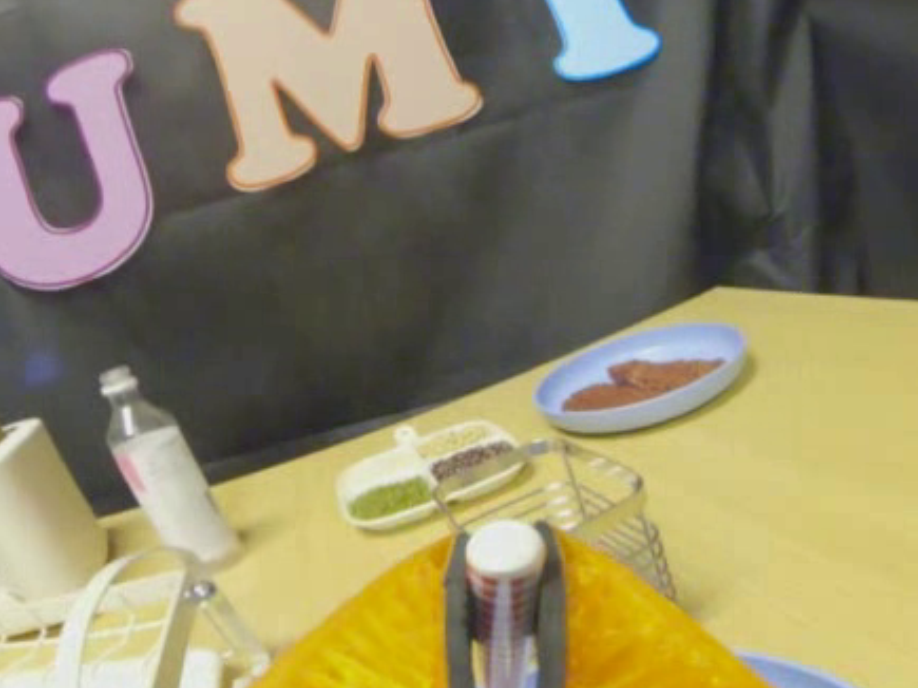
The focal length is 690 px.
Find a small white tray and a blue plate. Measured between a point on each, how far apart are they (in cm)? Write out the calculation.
Small white tray: at (399, 461), depth ≈ 62.1 cm
Blue plate: at (699, 340), depth ≈ 68.0 cm
Gap in the image plane ≈ 32.0 cm
Depth gap = 68.0 - 62.1 = 5.9 cm
Distance = √(gap in the image plane² + depth gap²) = √(32.0² + 5.9²) = 32.5 cm
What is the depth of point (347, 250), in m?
0.908
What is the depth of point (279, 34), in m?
0.848
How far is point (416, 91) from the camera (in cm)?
91.6
